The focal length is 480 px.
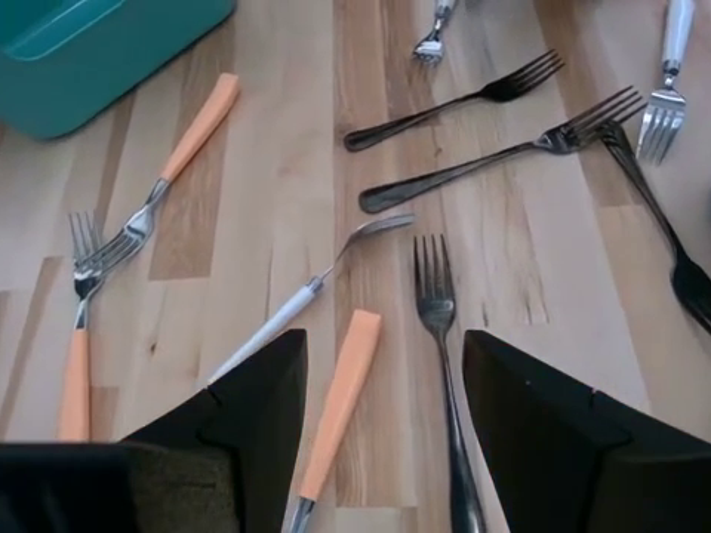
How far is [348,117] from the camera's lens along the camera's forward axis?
1.262 feet

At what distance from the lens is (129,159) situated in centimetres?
39.1

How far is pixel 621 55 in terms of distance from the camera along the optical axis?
38.3 centimetres

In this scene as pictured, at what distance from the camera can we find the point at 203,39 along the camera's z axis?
0.45 meters

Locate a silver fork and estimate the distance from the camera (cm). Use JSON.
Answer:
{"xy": [439, 333], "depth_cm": 29.6}

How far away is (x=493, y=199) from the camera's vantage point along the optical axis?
1.105 ft

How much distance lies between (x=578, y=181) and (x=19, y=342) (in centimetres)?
40.3

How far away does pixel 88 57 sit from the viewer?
369 millimetres

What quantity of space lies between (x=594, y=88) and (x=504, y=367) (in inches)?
14.18

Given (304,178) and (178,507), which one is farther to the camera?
(304,178)

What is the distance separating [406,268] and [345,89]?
0.568 feet

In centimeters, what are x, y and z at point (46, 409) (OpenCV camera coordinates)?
(-19.9, 9.2, 30.2)

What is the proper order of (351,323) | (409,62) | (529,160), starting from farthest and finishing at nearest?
(409,62) > (529,160) > (351,323)

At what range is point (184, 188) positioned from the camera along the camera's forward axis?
1.218 ft

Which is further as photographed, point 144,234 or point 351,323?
point 144,234

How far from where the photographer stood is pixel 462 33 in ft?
1.35

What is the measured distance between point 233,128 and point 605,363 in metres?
0.32

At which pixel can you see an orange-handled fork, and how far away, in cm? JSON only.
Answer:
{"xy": [342, 387], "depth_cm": 28.0}

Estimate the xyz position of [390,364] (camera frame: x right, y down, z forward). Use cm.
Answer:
(2.1, 5.9, 29.2)
